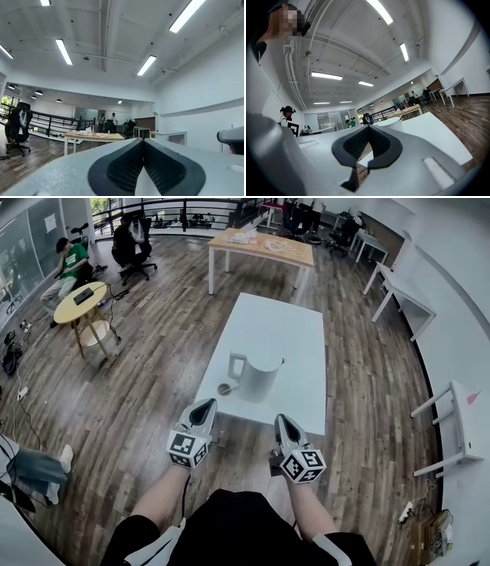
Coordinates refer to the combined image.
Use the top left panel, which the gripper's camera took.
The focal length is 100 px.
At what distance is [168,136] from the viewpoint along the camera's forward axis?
340.7 centimetres

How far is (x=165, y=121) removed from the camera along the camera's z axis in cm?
382.6

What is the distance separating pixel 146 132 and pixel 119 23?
210.84 inches

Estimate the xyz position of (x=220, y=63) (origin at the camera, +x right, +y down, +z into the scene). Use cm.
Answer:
(239.0, -83.5, 152.0)

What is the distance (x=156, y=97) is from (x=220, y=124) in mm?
3126

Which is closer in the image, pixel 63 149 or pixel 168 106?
pixel 63 149

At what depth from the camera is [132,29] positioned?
2163mm

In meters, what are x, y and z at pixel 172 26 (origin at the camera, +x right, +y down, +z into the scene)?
(0.878, -1.308, 1.321)

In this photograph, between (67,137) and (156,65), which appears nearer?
(67,137)

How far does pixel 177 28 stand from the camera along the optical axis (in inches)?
52.30

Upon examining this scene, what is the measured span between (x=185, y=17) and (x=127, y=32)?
1.577 meters

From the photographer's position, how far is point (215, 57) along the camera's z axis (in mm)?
1666

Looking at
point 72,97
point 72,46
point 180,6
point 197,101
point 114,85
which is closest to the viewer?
point 180,6

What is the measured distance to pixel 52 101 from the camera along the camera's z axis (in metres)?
5.056

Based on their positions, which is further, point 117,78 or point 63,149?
point 117,78

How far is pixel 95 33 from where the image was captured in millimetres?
2531

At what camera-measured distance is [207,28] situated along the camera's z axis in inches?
55.37

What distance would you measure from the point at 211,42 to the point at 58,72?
225.22 inches

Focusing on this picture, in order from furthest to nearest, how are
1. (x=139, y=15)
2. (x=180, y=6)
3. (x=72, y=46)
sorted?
(x=72, y=46)
(x=139, y=15)
(x=180, y=6)

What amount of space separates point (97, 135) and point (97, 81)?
290.1 cm

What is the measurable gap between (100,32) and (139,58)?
157.0 cm

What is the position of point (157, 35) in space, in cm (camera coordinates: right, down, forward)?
(90.4, -168.6, 215.7)

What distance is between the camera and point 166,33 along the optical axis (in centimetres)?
197.2
